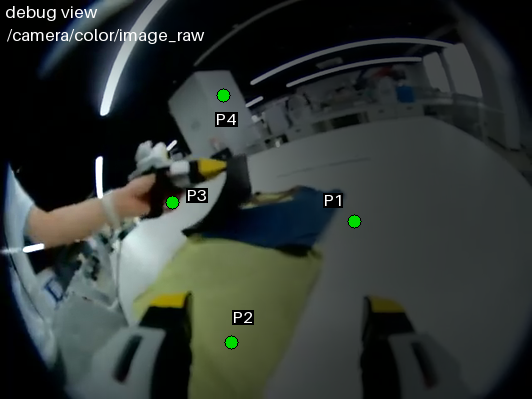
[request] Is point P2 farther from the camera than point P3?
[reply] No.
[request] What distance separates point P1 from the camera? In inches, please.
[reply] 9.3 inches.
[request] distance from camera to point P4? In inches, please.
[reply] 101.5 inches.
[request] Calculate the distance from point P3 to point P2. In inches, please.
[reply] 10.2 inches.
